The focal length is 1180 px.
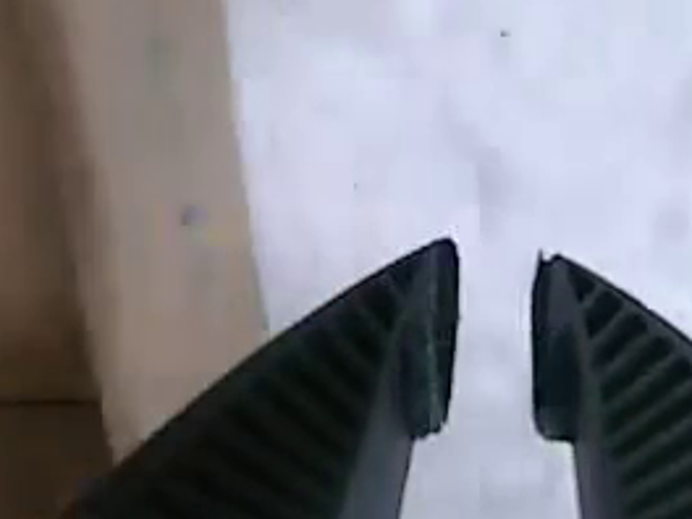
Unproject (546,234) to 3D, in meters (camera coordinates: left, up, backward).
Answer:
(-0.033, 0.004, -0.194)

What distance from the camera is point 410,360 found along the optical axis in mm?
125

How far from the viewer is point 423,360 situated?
127 mm

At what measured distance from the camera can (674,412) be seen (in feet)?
0.349

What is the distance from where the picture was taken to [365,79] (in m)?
0.191

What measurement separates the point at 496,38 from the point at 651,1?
0.98 inches

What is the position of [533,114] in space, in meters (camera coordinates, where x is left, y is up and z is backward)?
(-0.030, 0.023, -0.187)

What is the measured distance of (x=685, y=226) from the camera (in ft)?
0.618

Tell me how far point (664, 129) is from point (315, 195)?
2.32 inches

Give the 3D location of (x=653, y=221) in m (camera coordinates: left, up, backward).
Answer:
(-0.050, 0.006, -0.189)

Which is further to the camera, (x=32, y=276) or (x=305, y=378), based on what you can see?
(x=32, y=276)

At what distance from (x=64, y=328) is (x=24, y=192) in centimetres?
2.6

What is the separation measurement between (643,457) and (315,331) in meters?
0.037

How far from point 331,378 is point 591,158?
87 mm

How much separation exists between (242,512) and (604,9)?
108 mm

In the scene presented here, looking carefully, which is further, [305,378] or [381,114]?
[381,114]

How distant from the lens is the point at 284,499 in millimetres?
101

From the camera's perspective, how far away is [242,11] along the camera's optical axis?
191 millimetres

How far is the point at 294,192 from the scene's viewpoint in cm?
20.1

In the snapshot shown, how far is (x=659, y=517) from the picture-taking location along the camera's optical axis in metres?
0.095

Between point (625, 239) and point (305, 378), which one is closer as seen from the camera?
point (305, 378)
